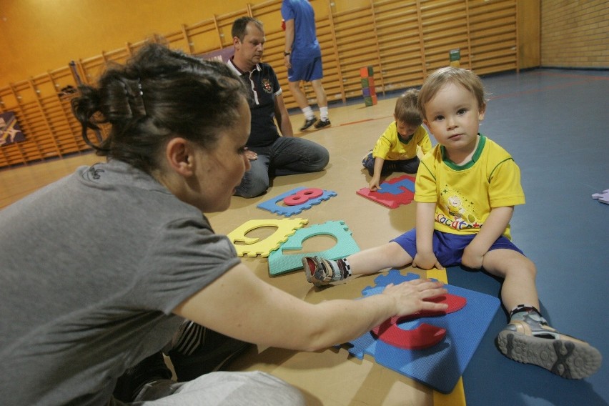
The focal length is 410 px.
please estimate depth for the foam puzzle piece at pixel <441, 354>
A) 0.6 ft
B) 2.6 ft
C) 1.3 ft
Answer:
B
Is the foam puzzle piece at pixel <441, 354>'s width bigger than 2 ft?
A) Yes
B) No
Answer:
B
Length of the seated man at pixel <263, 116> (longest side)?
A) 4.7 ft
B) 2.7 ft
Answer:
B
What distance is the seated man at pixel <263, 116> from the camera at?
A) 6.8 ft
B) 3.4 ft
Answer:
A
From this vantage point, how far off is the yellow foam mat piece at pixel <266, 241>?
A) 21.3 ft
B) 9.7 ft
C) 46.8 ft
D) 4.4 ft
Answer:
D
